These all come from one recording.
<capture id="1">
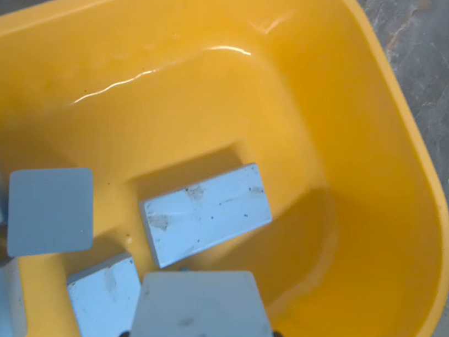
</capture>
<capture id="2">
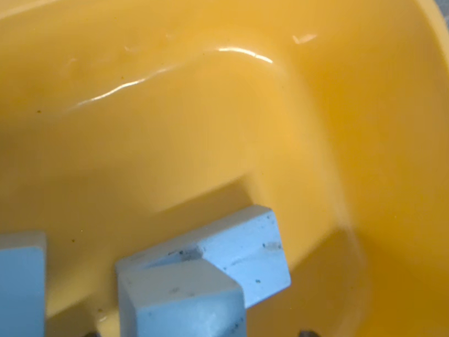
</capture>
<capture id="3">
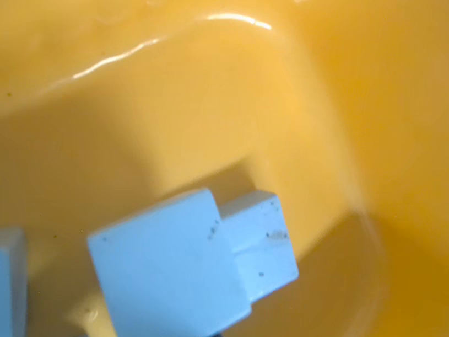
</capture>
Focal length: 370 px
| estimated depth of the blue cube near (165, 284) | 8.5 centimeters |
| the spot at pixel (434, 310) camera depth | 14.2 centimeters |
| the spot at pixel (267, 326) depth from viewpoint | 14.7 centimeters |
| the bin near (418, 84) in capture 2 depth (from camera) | 12.3 centimeters |
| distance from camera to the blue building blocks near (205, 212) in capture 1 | 17.5 centimeters |
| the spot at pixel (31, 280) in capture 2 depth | 9.6 centimeters |
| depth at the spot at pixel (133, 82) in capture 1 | 18.0 centimeters |
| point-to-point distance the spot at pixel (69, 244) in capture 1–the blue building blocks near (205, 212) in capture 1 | 6.2 centimeters |
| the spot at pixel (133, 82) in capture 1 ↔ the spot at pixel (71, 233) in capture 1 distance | 7.6 centimeters |
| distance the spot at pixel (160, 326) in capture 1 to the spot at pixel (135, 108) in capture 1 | 11.8 centimeters |
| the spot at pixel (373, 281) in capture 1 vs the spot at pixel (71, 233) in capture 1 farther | The spot at pixel (373, 281) in capture 1 |
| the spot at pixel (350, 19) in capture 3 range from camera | 12.0 centimeters |
